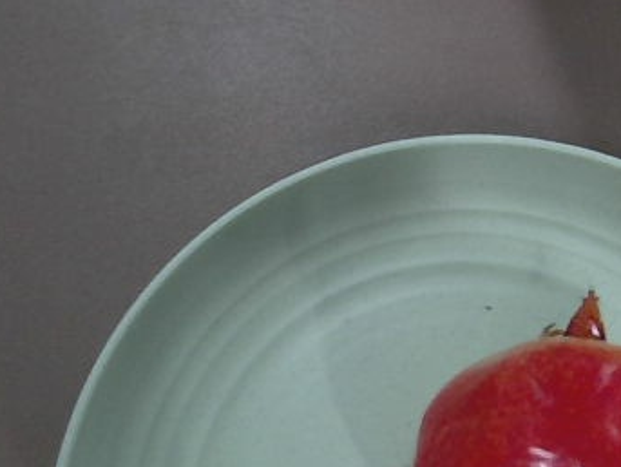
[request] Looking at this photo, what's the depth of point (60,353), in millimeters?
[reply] 249
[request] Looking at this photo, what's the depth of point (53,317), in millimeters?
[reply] 251
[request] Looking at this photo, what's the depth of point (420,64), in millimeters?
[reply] 269
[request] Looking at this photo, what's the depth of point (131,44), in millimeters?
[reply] 270
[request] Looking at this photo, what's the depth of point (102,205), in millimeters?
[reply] 259
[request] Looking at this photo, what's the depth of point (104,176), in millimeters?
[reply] 261
